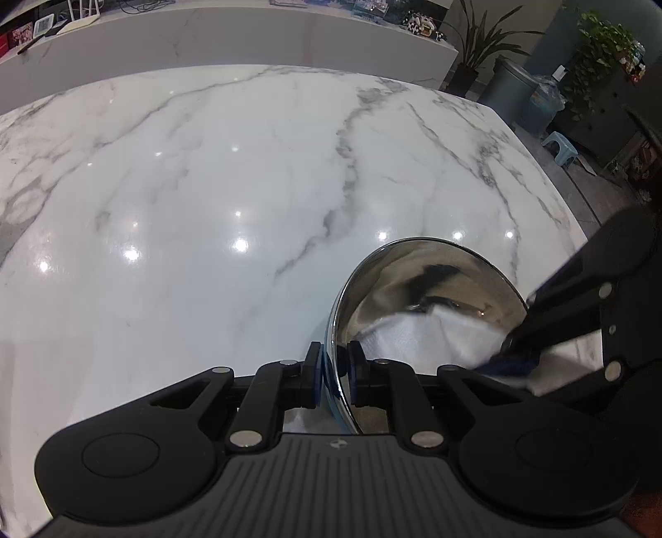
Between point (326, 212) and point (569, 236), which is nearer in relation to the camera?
point (326, 212)

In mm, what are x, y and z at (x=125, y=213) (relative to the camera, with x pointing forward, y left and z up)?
(193, 163, 48)

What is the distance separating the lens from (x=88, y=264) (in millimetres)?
166

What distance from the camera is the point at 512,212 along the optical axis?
1.086ft

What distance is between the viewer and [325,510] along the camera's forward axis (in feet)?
0.130

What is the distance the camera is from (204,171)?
232 mm

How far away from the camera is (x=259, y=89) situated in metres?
0.315

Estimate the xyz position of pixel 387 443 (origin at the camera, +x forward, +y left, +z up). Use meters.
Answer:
(0.057, -0.011, -0.035)

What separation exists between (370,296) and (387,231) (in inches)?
3.82

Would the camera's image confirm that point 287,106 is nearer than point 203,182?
No

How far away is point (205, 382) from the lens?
0.273 ft

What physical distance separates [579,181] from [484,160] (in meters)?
1.957

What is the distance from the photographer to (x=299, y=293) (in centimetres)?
20.4

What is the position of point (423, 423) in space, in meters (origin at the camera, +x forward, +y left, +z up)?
(0.063, -0.020, -0.034)

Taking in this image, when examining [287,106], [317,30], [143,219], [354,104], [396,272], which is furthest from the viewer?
[317,30]

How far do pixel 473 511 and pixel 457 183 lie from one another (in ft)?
1.106

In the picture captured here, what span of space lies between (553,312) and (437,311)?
8.5 centimetres

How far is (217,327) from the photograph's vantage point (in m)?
0.177

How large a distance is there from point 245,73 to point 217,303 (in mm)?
321

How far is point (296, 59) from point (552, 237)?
1.228 metres

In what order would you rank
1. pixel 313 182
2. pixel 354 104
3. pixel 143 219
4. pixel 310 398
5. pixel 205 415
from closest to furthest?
1. pixel 205 415
2. pixel 310 398
3. pixel 143 219
4. pixel 313 182
5. pixel 354 104

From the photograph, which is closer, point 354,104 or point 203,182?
point 203,182

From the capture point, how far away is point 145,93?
269 mm
